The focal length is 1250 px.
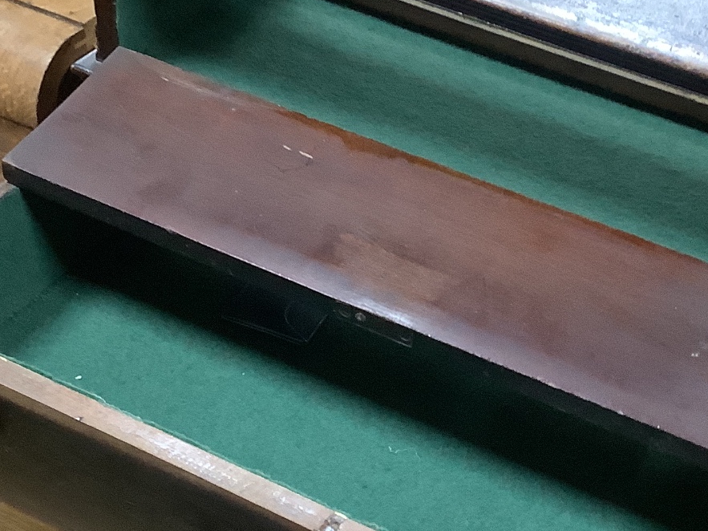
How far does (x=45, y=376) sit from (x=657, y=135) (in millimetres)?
434

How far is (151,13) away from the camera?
0.85 m

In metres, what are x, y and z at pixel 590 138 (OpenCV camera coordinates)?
(0.16, -0.08, 0.82)

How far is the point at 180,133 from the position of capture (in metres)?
0.74

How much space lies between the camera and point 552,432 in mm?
728

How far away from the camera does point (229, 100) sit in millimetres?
769

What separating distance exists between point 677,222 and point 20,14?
0.56 metres

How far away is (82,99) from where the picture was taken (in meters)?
0.76

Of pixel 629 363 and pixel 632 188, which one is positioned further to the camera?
pixel 632 188

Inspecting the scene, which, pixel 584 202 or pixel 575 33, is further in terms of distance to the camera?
pixel 584 202

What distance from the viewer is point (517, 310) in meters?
0.64

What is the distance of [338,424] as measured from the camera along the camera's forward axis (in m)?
0.74

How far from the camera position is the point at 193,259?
74cm

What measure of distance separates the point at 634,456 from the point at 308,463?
0.19 metres

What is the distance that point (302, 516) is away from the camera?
0.56 metres

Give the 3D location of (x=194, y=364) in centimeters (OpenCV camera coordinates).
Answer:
(-10, 6, 77)

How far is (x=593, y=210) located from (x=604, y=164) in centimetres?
5

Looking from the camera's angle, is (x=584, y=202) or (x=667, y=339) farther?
(x=584, y=202)

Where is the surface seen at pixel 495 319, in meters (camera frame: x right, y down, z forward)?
(0.07, 0.03, 0.64)

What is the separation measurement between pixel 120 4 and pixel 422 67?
0.20 m

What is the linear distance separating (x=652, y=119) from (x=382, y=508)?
335mm
